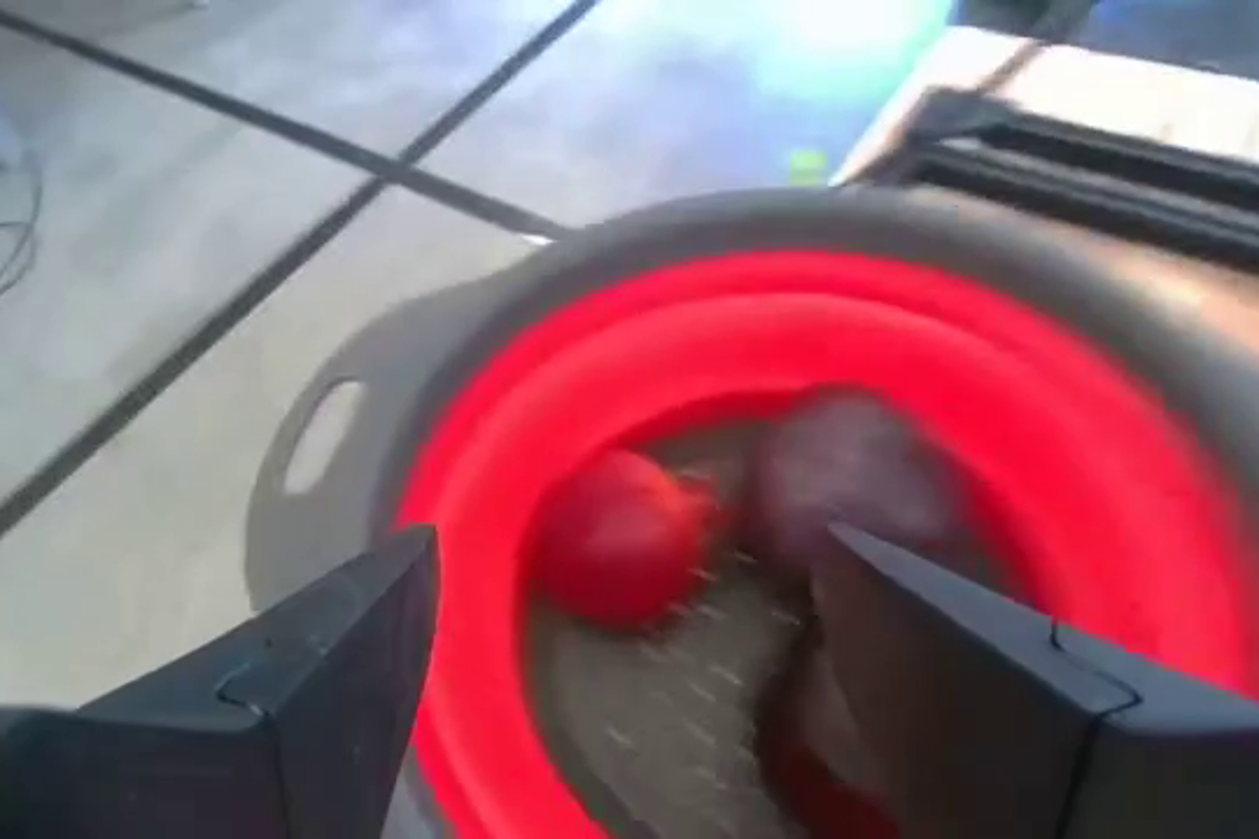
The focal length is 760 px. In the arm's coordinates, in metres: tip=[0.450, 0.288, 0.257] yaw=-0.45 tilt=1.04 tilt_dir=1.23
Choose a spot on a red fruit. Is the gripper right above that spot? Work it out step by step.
Red fruit: pixel (621, 534)
Where the gripper would land: (685, 764)
Offset right in the image ~ -0.010 m
Offset up in the image ~ 0.045 m
Image right, in the arm's axes = (cos(yaw), sin(yaw)) = (cos(-0.45), sin(-0.45)) = (0.900, -0.435)
Image up, in the arm's axes = (-sin(yaw), cos(yaw)) = (0.435, 0.900)
Move = offset right * image right + offset up * image up = -0.010 * (0.900, -0.435) + 0.045 * (0.435, 0.900) = (0.011, 0.045) m
Goal = tip + move = (0.450, 0.288) + (0.011, 0.045) = (0.461, 0.333) m
Length of the move = sqrt(0.011**2 + 0.045**2) = 0.046 m
Lined up (within 0.02 m)? 0.046 >= 0.02, so no
